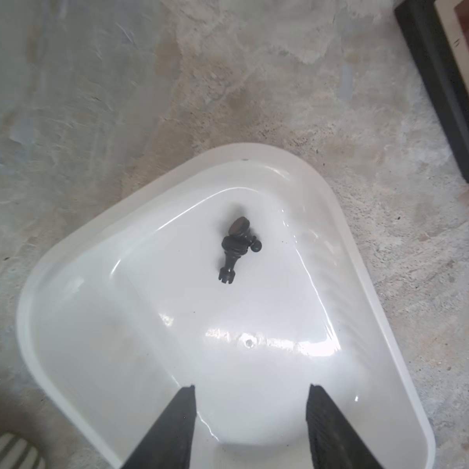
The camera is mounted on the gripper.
- if the hand moves 20 centimetres straight ahead, does it still fall short of the board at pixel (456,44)
Return a boolean.
- false
- Move the jaws to point at the board: how far each way in centimeters? A rough figure will do. Don't use digits.
- thirteen centimetres to the right and twelve centimetres up
